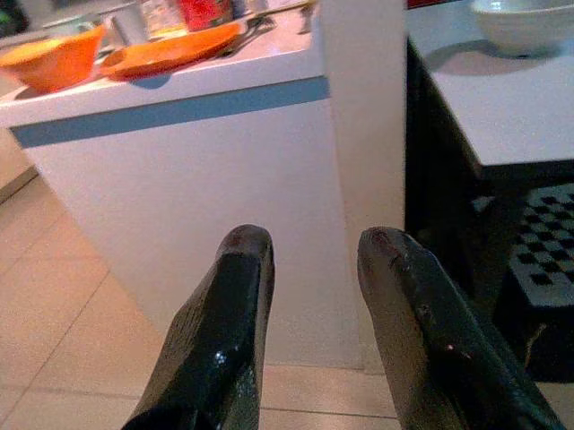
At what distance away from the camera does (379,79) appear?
1.461 feet

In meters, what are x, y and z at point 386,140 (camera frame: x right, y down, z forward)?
(0.136, -0.096, 0.498)

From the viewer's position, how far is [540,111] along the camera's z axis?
37.6 cm

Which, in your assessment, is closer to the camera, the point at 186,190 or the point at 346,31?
the point at 346,31

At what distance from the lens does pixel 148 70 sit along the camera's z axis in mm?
500

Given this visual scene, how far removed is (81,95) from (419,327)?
60.4cm

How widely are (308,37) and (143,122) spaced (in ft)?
0.907

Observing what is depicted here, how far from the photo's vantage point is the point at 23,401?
3.371 ft

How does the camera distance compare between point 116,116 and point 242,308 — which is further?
point 116,116

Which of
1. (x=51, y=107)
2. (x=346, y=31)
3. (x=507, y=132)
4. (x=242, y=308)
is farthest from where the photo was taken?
(x=51, y=107)

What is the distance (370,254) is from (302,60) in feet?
1.338

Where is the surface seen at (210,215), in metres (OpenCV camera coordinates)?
(-0.138, 0.009, 0.655)

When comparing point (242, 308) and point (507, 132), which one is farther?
point (507, 132)

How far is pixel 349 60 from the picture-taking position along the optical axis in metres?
0.438

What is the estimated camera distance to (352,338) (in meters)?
0.832

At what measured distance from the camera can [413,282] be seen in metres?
0.070

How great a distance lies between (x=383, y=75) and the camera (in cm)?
44.2

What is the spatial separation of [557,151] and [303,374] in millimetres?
790

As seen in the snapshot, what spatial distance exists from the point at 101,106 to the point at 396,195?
1.522 ft

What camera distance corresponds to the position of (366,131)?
49.5cm

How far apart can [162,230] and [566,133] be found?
0.634 meters

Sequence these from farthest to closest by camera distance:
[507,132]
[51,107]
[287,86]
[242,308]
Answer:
[51,107], [287,86], [507,132], [242,308]

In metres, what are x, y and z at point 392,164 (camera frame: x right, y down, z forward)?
(0.151, -0.066, 0.520)
